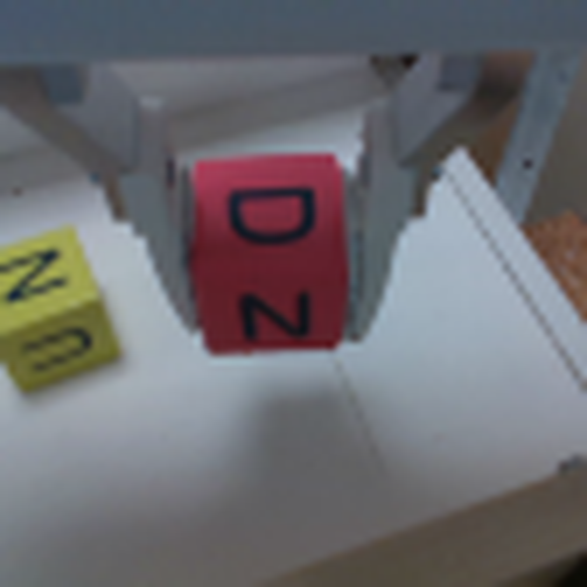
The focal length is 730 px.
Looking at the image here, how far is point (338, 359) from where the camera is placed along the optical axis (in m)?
0.251

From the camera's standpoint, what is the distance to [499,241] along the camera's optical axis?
278 millimetres

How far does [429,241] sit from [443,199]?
0.89 inches

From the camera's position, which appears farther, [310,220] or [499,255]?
[499,255]

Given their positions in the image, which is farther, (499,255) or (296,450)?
(499,255)

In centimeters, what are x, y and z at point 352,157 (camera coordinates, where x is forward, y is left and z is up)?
(30.5, -2.2, 5.7)

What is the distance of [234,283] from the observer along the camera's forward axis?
174mm

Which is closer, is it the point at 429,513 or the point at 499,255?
the point at 429,513

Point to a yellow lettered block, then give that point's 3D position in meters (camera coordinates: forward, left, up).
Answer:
(45, 310), at (0.223, 0.077, -0.005)

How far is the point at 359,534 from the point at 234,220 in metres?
0.103

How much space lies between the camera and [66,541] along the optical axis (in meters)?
0.217

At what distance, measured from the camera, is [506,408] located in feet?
0.781

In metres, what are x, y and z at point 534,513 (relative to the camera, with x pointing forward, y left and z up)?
(0.152, -0.048, -0.045)

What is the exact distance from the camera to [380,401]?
24.1 cm

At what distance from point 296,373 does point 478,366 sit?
61 mm

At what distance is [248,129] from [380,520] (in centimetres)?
17.5

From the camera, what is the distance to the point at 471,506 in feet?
0.504

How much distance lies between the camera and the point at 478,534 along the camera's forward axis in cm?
15.0

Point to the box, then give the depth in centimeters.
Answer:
(422, 422), 23.6 centimeters
